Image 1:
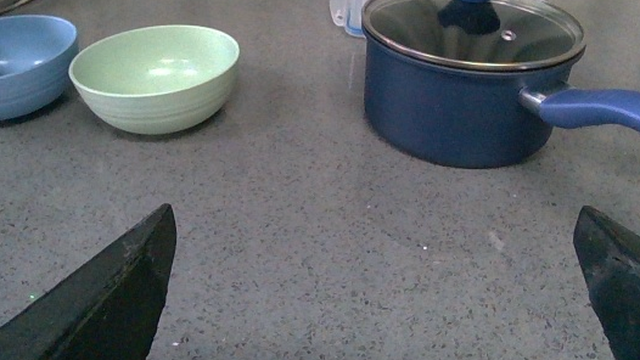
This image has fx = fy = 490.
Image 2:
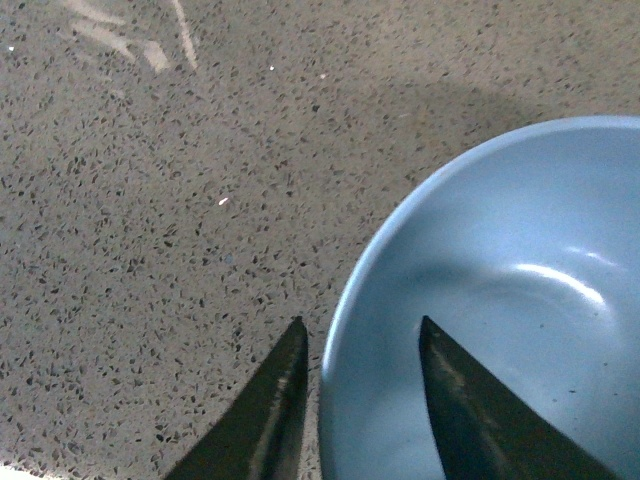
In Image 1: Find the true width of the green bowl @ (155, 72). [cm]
11.7 cm
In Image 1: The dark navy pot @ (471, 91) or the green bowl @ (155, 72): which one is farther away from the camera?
The green bowl
